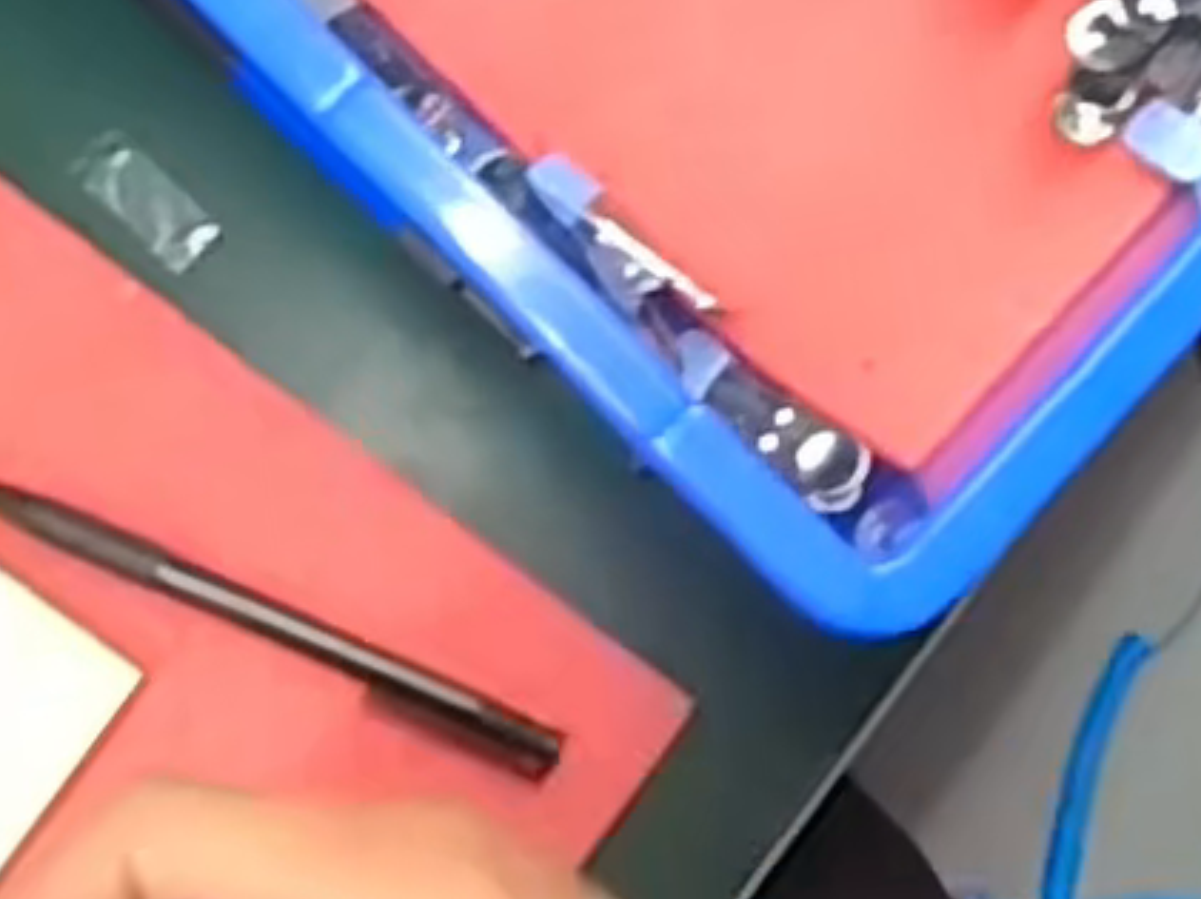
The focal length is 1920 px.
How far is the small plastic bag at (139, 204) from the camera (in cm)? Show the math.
Opposite edges: (88, 148), (201, 262)
True span ≈ 3.7 cm
Apparent span = √((201 − 88)² + (262 − 148)²) = 161 px
Distance = focal length × true span ÷ apparent span = 1920 × 3.7 ÷ 161 = 44.1 cm
